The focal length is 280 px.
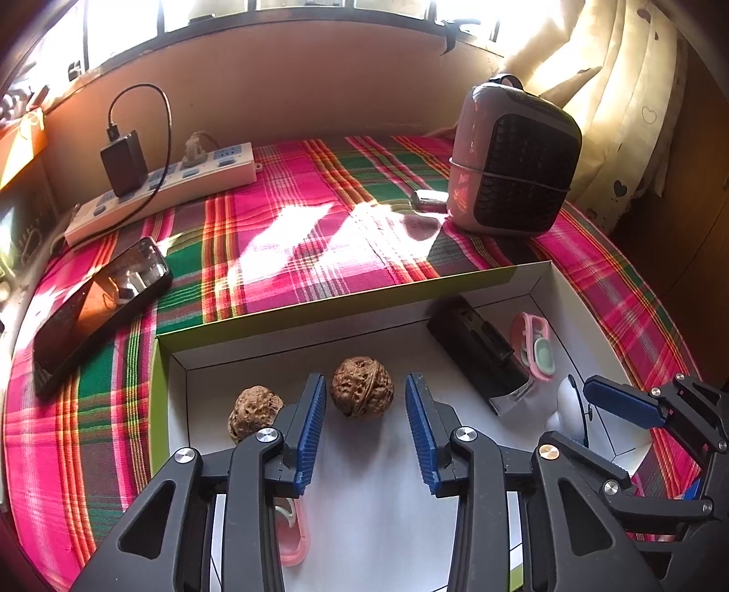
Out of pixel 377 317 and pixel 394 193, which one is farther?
pixel 394 193

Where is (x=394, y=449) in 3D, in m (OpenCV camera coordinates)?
(0.014, 0.065, 0.119)

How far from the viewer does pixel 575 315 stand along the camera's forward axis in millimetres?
146

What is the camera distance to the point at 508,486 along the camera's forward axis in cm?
6.2

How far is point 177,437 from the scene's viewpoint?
0.097 metres

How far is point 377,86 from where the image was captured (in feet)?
1.093

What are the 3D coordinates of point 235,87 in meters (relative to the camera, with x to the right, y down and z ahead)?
(-0.182, -0.314, 0.272)

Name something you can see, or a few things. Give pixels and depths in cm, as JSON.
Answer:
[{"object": "walnut", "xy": [361, 386], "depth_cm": 11.3}]

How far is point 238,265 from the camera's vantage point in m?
0.182

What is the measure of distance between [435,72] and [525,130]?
1.038 feet

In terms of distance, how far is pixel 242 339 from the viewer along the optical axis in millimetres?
125

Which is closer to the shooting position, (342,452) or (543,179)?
(342,452)

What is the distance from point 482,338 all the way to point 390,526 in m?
0.102

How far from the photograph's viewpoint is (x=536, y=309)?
17.7 centimetres

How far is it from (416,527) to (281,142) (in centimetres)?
43.2

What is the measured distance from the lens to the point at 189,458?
0.202 feet

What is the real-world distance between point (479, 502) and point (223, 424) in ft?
0.382

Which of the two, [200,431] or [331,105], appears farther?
[331,105]
